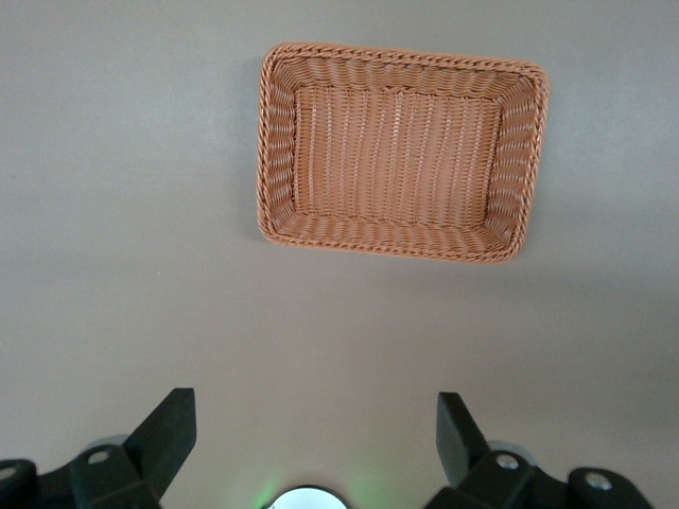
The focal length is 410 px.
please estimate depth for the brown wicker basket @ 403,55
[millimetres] I'd estimate 480 millimetres.
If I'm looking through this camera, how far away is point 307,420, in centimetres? Roughly 67.2 centimetres.
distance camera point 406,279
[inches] Close to 23.9 inches.
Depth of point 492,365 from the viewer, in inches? Looks like 25.1 inches.
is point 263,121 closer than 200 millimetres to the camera no
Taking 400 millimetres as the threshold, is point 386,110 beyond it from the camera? yes
